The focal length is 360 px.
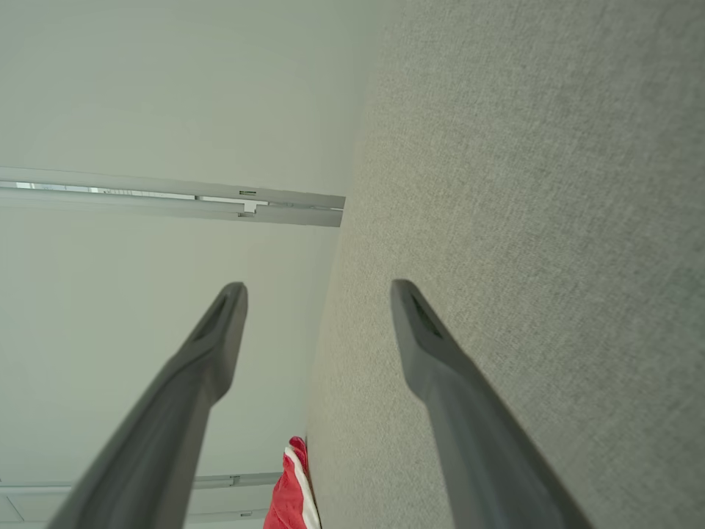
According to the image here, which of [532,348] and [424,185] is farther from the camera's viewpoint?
[424,185]

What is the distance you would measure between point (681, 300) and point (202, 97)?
726mm

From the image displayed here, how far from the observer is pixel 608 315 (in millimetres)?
136

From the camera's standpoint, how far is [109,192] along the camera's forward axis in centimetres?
67.7

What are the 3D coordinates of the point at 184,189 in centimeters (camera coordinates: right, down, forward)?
(-35.0, -15.6, 71.8)

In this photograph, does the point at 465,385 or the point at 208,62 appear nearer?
the point at 465,385

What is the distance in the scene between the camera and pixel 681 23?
0.116 m

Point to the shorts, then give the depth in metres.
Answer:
(292, 492), 0.550 metres

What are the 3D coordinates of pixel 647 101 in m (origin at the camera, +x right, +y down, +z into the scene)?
(0.095, -0.053, 0.126)

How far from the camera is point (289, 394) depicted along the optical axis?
42.23 inches

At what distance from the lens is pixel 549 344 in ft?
0.517

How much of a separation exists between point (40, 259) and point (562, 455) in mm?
939

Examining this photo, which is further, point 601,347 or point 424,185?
point 424,185

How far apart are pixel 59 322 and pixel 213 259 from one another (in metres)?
0.411

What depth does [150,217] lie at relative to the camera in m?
0.721

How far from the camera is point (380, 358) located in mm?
295

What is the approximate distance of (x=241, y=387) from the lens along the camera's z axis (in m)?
1.015

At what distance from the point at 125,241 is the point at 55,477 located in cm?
90.7
